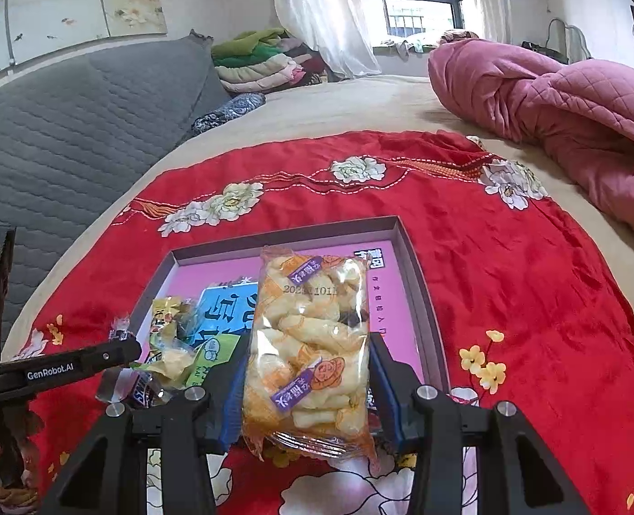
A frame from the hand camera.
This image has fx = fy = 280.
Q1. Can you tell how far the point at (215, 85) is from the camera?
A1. Looks like 1382 mm.

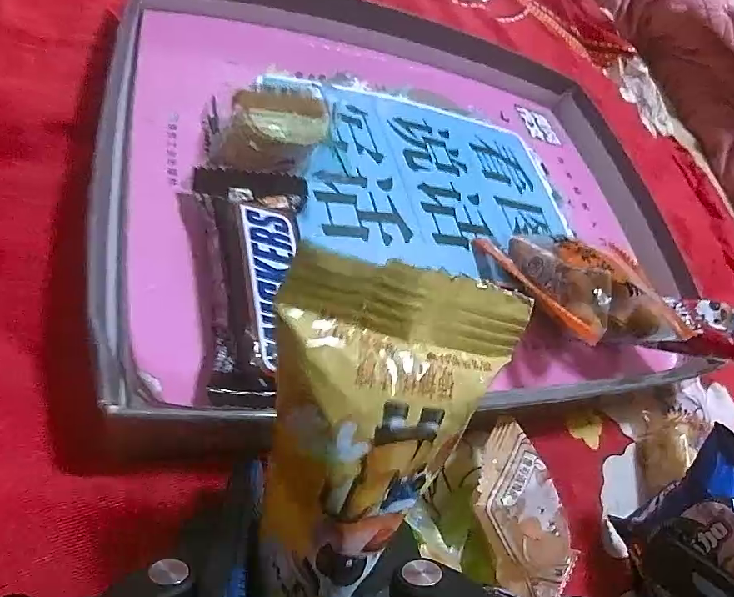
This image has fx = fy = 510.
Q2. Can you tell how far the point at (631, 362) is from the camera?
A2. Looks like 239 mm.

